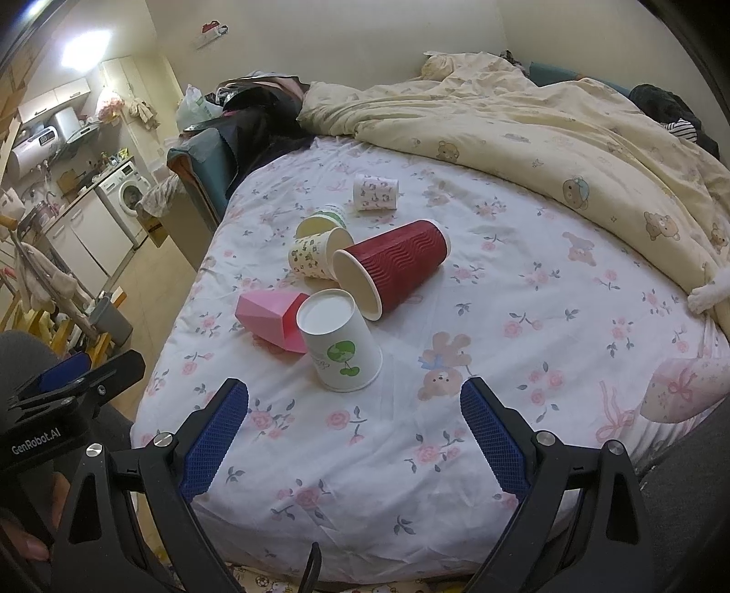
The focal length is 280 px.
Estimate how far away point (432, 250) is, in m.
0.31
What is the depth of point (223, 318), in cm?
37.4
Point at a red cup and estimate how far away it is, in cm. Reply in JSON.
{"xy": [383, 268], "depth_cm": 27.8}
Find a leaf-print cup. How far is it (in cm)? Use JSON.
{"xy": [346, 355], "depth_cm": 23.8}
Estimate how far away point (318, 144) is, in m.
0.86
